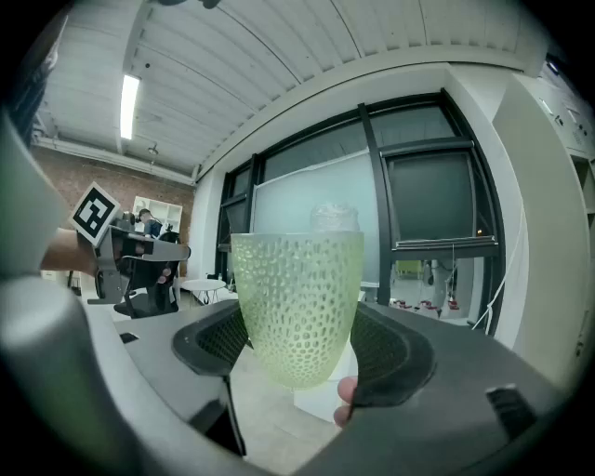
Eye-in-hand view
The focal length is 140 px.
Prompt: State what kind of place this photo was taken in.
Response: It was taken indoors, in a room with a white ceiling, a brick wall and large windows.

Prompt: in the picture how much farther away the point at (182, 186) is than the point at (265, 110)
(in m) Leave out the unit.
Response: 1.24

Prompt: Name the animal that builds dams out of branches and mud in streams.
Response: The beaver

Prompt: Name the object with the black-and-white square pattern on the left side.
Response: A fiducial marker tag

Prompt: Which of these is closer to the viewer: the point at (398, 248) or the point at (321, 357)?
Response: point at (321, 357)

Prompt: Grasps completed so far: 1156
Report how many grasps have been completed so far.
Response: 1156 grasps

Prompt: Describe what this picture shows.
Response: A wide-angle view shows a pale green textured cup between dark gripper fingers, with large dark-framed windows and a person in the background.

